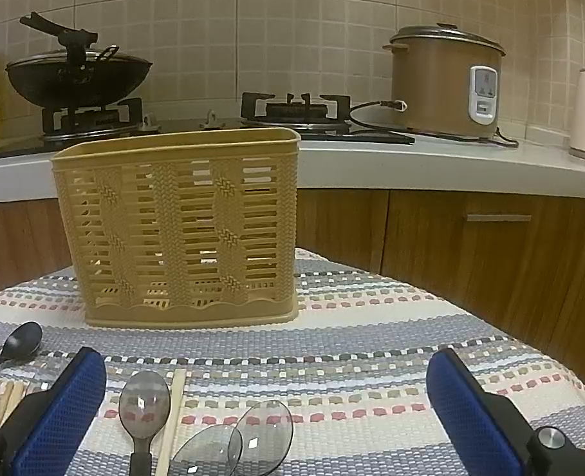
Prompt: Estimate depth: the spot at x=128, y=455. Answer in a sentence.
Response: From the viewpoint of this photo, the spot at x=128, y=455 is 18.2 cm away.

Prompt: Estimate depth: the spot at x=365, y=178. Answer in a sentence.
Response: From the viewpoint of this photo, the spot at x=365, y=178 is 49.7 cm away.

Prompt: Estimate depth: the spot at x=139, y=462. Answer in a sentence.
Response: From the viewpoint of this photo, the spot at x=139, y=462 is 17.8 cm away.

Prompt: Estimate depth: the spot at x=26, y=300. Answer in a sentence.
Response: From the viewpoint of this photo, the spot at x=26, y=300 is 32.3 cm away.

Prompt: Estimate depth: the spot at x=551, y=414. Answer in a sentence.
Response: From the viewpoint of this photo, the spot at x=551, y=414 is 19.9 cm away.

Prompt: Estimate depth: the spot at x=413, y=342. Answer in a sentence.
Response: From the viewpoint of this photo, the spot at x=413, y=342 is 28.2 cm away.

